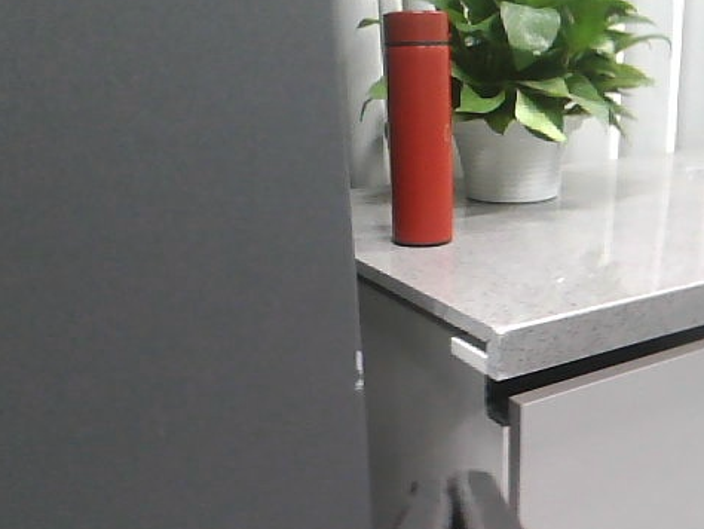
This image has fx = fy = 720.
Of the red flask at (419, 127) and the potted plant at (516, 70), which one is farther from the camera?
the potted plant

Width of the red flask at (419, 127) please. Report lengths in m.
0.073 metres

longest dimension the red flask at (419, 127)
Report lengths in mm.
255 millimetres

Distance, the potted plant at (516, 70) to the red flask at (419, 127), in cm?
20.0 centimetres

